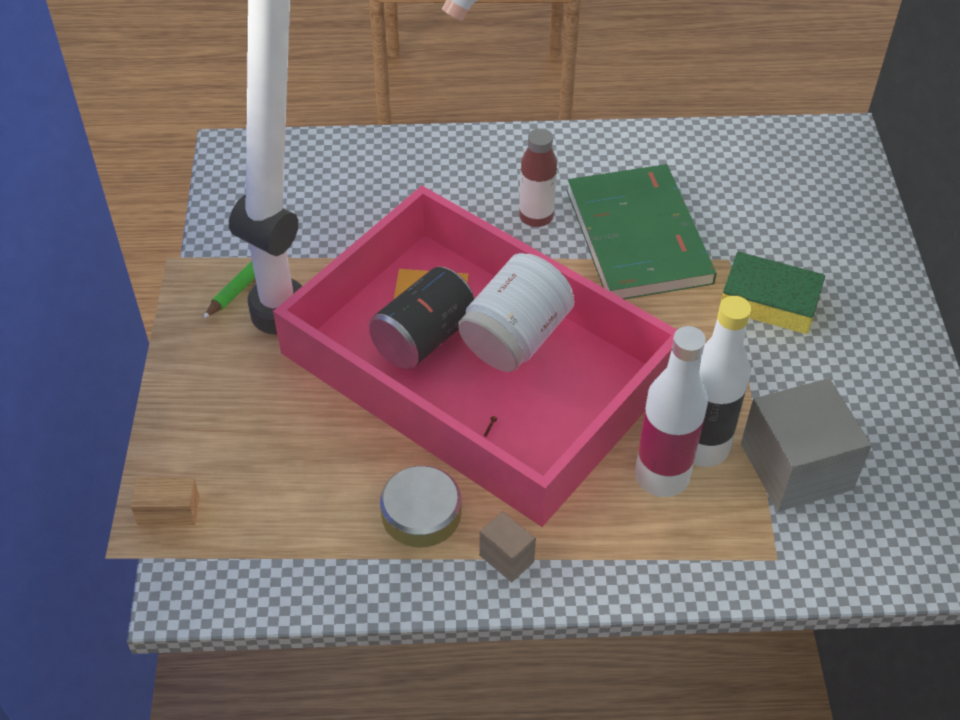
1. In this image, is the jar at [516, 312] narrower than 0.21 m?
yes
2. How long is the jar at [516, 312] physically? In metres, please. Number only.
0.13
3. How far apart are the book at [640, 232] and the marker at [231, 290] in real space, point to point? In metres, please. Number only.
0.51
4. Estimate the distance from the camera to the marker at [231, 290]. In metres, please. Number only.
1.57
